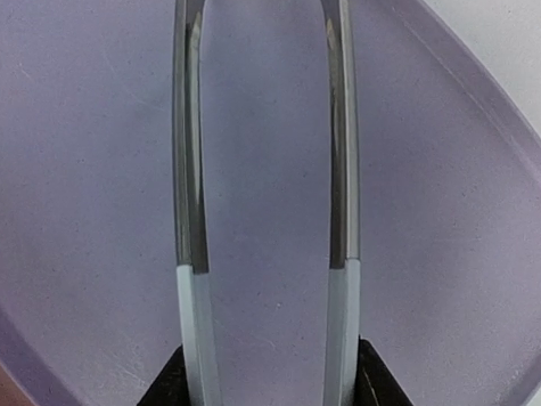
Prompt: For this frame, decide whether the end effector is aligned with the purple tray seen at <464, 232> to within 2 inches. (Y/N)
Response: N

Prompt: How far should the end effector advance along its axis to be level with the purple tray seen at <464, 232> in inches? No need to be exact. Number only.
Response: 2

